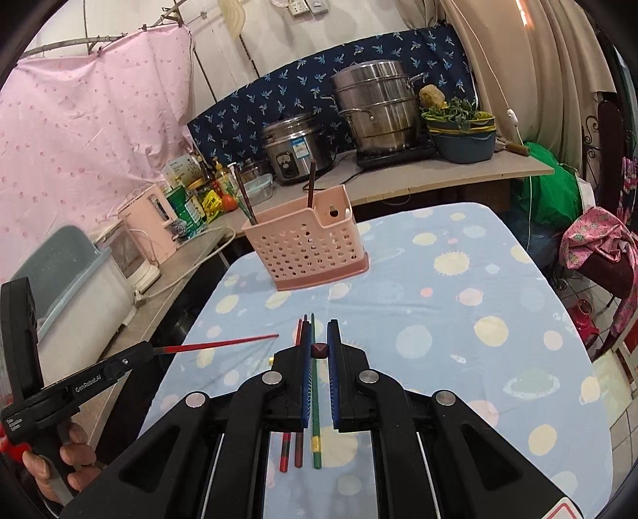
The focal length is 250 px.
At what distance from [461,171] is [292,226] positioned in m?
0.52

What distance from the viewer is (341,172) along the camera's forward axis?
87.6cm

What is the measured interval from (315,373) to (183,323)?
54.0cm

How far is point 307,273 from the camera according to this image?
442mm

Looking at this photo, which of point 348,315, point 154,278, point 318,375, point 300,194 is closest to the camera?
point 318,375

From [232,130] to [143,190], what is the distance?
21.53 inches

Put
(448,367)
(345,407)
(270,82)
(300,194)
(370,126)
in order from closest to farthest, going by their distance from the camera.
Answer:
(345,407) < (448,367) < (370,126) < (300,194) < (270,82)

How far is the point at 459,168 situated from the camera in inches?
23.31

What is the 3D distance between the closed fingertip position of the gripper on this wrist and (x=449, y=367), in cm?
19.5

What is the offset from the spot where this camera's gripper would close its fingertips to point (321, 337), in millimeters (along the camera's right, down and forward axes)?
(1, 63, 218)

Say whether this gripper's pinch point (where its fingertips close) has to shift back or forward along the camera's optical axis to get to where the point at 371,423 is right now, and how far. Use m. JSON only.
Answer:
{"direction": "back", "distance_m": 0.065}

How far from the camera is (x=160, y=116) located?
830 mm

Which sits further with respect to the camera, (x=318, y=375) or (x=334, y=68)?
(x=334, y=68)

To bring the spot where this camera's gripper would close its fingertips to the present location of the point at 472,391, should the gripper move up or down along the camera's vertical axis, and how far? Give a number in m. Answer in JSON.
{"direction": "down", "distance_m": 0.093}

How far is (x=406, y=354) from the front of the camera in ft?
0.90

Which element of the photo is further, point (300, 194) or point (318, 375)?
point (300, 194)

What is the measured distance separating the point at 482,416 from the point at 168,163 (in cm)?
137.9

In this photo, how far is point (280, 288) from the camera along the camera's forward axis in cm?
48.1

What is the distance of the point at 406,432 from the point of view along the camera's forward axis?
0.173 ft

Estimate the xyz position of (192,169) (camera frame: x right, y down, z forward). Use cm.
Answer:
(-68.1, -52.5, 111.5)

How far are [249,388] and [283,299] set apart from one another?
380 millimetres

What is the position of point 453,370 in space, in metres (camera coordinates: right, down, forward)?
(0.149, 0.114, 0.231)

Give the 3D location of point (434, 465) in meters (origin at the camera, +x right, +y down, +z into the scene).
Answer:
(0.034, 0.059, 0.050)

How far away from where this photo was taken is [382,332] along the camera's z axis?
0.31 meters

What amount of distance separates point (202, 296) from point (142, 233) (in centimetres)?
29.9

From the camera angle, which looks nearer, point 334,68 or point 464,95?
point 464,95

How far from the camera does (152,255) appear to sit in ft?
2.28
